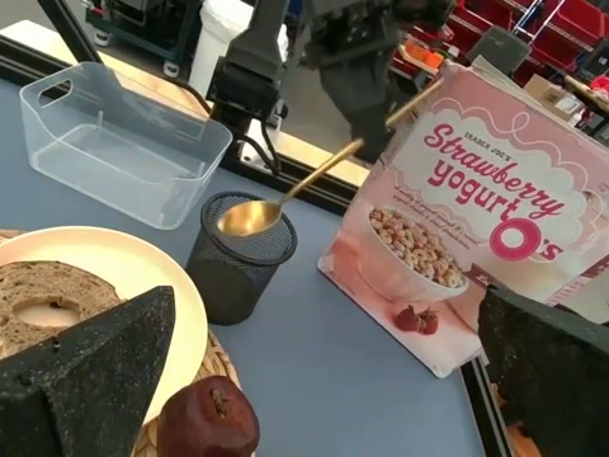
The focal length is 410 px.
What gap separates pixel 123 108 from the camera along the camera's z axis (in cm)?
51.3

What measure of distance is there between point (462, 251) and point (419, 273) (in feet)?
0.175

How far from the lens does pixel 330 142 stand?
2791 millimetres

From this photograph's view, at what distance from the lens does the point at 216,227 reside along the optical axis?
1.112 feet

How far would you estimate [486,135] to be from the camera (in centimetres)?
35.4

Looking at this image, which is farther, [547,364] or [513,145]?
[513,145]

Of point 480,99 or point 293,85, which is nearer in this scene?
point 480,99

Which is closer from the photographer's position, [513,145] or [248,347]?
[513,145]

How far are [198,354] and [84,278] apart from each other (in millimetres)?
110

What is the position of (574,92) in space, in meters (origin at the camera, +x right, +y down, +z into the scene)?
(2.148, -1.090, 3.368)

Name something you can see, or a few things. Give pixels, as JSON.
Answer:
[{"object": "thin golden spoon", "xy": [251, 218]}]

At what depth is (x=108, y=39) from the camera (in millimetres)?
2355

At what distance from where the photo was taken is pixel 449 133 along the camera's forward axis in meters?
0.370

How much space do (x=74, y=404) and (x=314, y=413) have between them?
1.089 feet

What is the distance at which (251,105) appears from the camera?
0.524m

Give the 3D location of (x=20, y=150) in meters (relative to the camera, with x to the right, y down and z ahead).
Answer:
(-0.308, -0.085, 0.425)

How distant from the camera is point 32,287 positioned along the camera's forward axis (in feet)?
0.956

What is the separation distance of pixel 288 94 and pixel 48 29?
2602 millimetres
